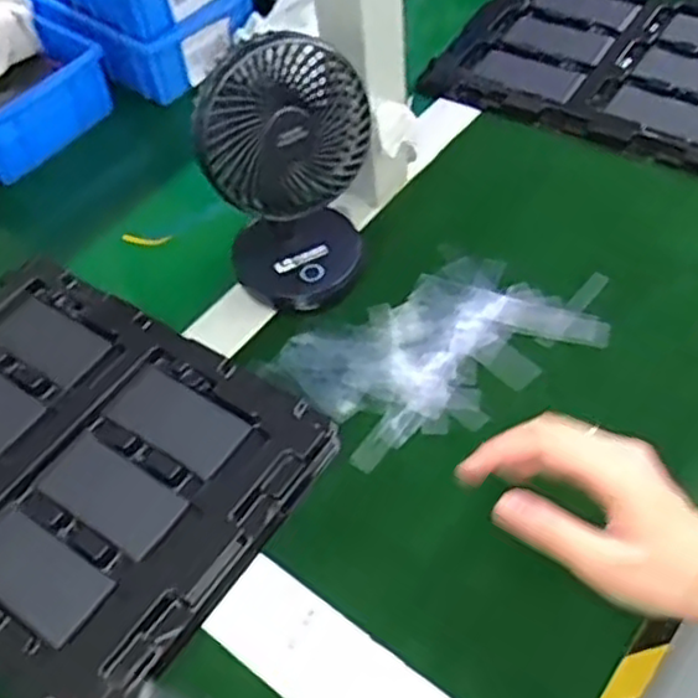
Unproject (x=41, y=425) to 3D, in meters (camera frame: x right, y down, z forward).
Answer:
(-0.193, 0.049, 0.512)

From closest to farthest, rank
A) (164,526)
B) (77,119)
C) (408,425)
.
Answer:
(164,526)
(408,425)
(77,119)

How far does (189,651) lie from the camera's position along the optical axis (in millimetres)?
425

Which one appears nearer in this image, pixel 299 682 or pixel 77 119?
pixel 299 682

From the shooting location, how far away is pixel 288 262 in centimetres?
58.4

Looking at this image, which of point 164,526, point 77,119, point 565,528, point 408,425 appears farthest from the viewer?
point 77,119

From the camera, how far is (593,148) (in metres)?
0.685

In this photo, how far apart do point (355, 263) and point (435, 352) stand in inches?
3.37

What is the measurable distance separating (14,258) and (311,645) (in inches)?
16.94

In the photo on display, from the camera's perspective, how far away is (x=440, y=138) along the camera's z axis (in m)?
0.761

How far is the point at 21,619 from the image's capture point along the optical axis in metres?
0.432

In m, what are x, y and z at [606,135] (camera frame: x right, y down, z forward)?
(0.215, -0.177, 0.690)

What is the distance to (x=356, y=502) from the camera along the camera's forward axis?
1.585 feet

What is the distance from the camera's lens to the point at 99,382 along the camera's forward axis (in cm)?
52.8

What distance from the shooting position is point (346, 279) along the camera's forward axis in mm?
571

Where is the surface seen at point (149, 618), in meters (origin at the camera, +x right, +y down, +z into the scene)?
(-0.106, 0.143, 0.430)

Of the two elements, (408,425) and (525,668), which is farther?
(408,425)

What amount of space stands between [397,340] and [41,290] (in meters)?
0.257

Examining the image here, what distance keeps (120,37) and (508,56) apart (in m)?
0.350

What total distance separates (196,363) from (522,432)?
8.93 inches

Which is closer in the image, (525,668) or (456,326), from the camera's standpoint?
(525,668)

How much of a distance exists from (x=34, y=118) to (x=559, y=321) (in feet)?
1.497

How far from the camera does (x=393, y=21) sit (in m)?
0.533
